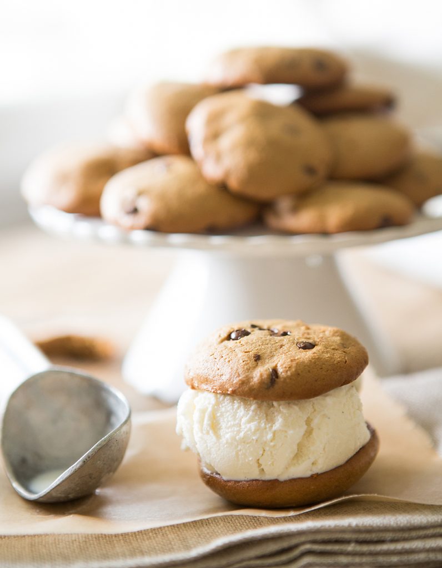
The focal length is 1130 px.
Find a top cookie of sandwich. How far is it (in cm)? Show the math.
Position in the image: (276, 360)
Endpoints: (187, 364), (366, 357)
Size in pixels = √((366 - 187)² + (364 - 357)²) = 179 px
Physical size ≈ 6.4 cm
Depth = focal length × physical size / size in pixels = 1130 × 6.4 / 179 = 40.4 cm
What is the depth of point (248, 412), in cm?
40.2
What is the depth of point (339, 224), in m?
0.526
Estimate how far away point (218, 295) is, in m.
0.595
